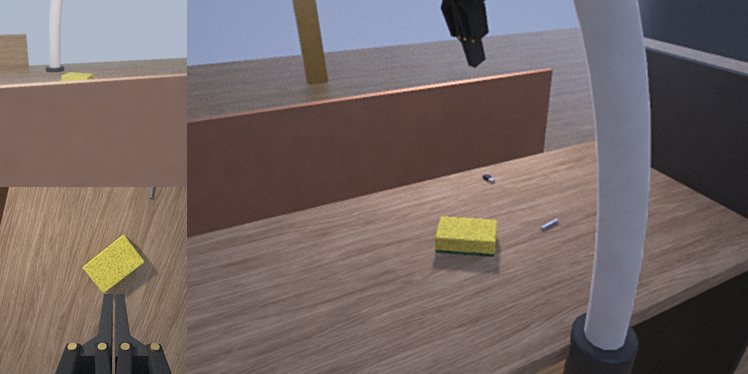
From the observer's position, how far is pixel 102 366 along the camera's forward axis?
0.11m

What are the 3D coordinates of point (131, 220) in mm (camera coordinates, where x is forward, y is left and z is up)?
(469, -78, 124)

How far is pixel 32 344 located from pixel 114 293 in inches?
8.99

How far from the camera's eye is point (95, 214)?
1.559ft

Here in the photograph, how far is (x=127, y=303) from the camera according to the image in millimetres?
504

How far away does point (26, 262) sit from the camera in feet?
1.68

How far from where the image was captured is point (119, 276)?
0.46 metres

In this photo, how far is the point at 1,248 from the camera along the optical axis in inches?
20.16

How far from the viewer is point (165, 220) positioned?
18.13 inches

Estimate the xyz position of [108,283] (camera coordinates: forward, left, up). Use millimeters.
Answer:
(465, -30, -6)

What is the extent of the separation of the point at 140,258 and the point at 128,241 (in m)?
0.04

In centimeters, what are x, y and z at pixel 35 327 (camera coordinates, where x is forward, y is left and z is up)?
(53.9, 13.1, -10.8)

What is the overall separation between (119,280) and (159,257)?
0.333ft

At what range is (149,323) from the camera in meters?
0.51

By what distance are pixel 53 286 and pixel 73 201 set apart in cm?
18.4

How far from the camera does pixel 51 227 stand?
0.49m
